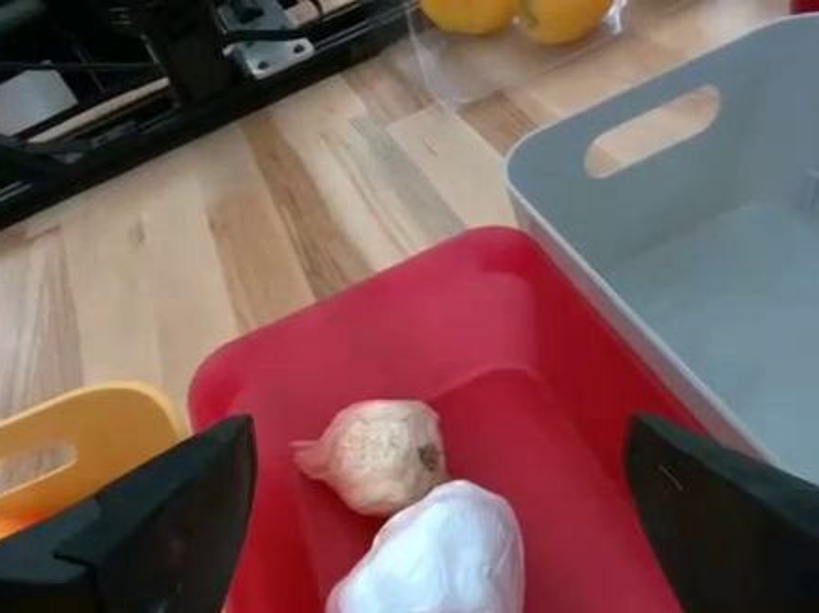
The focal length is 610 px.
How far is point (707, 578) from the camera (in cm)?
8.3
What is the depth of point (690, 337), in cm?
23.7
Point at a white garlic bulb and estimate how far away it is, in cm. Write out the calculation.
Position in the image: (374, 456)
Edges: (333, 487), (437, 416)
Size in pixels = √((437 − 333)² + (487 − 416)²) = 126 px
True size ≈ 4.3 cm
Depth = focal length × true size / size in pixels = 610 × 4.3 / 126 = 20.8 cm
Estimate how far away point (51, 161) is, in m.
0.443
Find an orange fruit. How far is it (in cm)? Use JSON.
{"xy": [567, 27], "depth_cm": 38.3}
